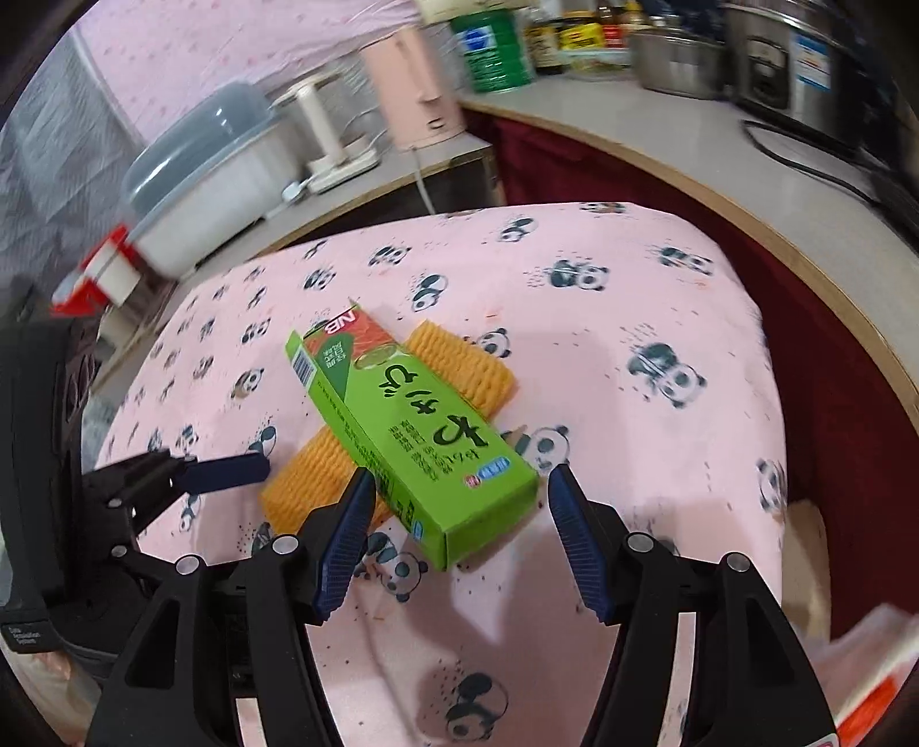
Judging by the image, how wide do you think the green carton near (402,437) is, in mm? 47
